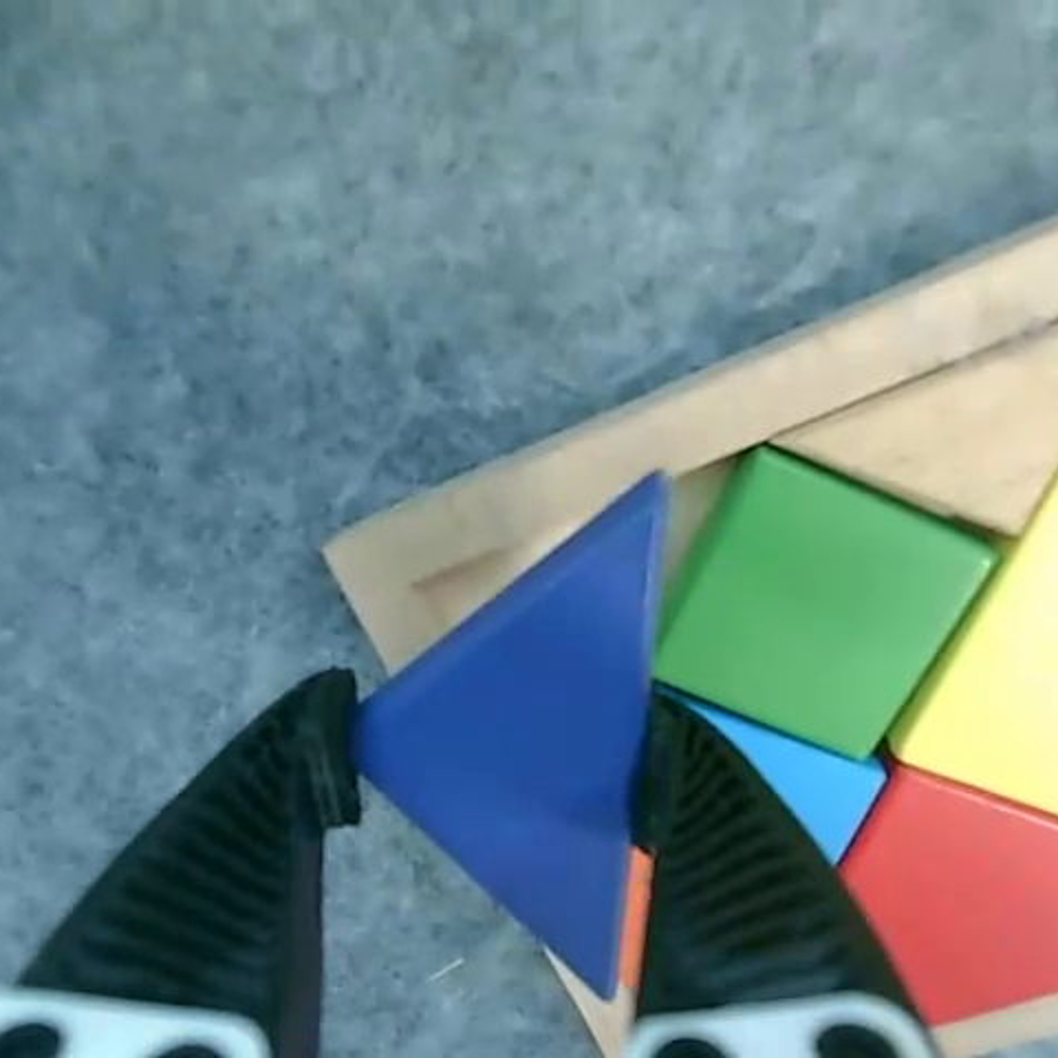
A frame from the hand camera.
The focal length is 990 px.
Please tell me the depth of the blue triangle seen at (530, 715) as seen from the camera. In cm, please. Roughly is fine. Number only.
11

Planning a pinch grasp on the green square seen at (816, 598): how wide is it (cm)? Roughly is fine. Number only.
4

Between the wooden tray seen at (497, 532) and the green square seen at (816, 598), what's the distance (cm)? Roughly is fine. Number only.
4

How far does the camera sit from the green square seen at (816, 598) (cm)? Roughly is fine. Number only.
13

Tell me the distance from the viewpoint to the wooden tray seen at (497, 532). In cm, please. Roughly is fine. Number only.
14

